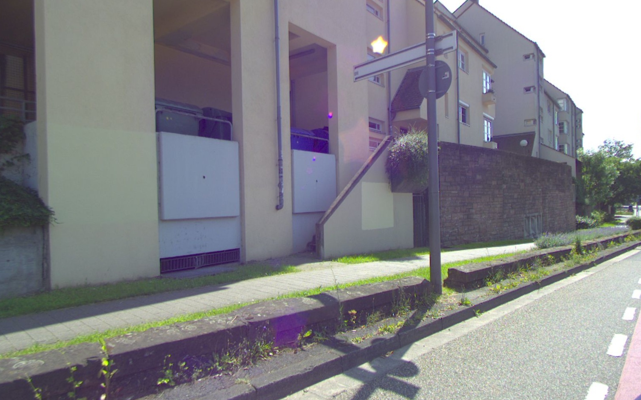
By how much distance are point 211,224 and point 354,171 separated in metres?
5.68

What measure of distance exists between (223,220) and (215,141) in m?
1.65

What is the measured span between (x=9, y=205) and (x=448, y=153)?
1332cm

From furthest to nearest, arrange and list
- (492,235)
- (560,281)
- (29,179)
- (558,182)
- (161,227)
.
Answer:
1. (558,182)
2. (492,235)
3. (560,281)
4. (161,227)
5. (29,179)

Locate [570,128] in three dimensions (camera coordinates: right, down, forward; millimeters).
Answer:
(31192, -8571, 55347)

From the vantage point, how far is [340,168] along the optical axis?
12609mm

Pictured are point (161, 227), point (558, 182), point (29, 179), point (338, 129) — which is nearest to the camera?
point (29, 179)

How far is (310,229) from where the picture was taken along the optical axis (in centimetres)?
1145

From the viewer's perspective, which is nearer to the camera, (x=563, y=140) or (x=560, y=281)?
(x=560, y=281)

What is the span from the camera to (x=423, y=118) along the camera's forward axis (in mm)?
18060

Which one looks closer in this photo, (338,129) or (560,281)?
(560,281)

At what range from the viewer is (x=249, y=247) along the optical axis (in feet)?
31.0

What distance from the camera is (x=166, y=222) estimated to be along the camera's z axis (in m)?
7.89

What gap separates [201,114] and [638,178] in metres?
59.4

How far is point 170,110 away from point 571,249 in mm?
11134

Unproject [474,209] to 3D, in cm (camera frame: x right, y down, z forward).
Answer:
(584, 35, 1657)

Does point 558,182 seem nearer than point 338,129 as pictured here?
No

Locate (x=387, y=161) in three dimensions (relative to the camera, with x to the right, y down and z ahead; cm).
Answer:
(201, -114, 1306)

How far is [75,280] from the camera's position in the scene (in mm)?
6385

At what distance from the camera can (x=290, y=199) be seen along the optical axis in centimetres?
1068

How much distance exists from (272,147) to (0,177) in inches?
217

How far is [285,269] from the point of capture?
827cm

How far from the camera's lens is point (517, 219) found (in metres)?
19.7
